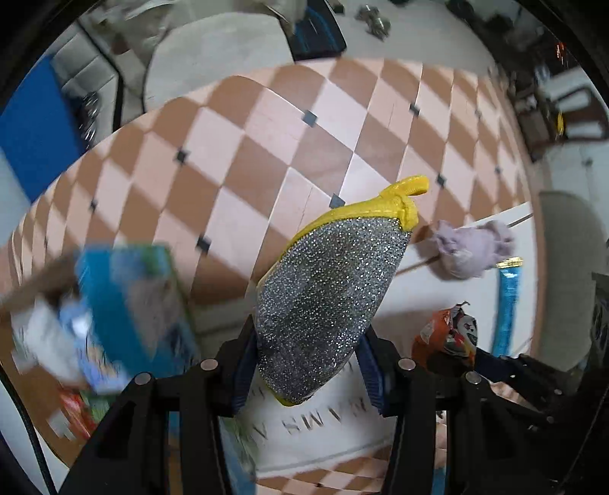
Planning a pinch grasp on the silver glitter sponge seen at [320, 298]: how wide is it?
[A] 9.9 cm [B] 2.3 cm [C] 20.3 cm [D] 4.8 cm
Answer: D
Range to the silver glitter sponge seen at [320, 298]?
[A] 5.7 cm [B] 9.2 cm
Answer: B
